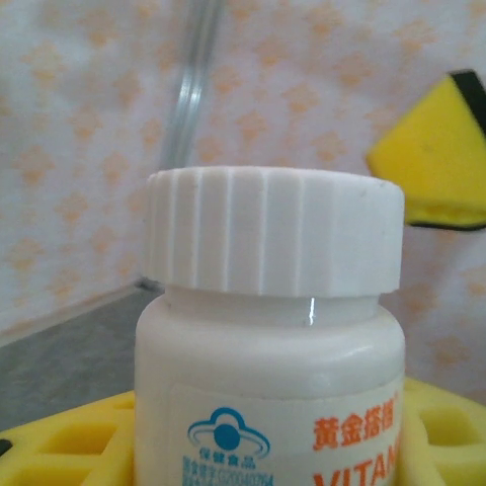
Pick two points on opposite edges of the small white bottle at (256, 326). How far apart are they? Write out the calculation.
True size ≈ 4.0 cm
Edges: (138, 326), (399, 326)
Apparent size = 399 - 138 = 261 px
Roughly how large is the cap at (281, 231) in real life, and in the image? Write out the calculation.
True size ≈ 3.7 cm
Edges: (146, 224), (401, 239)
Apparent size = √((401 - 146)² + (239 - 224)²) = 255 px
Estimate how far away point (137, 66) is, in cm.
59.7
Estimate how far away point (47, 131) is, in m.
0.502
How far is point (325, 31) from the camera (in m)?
0.615
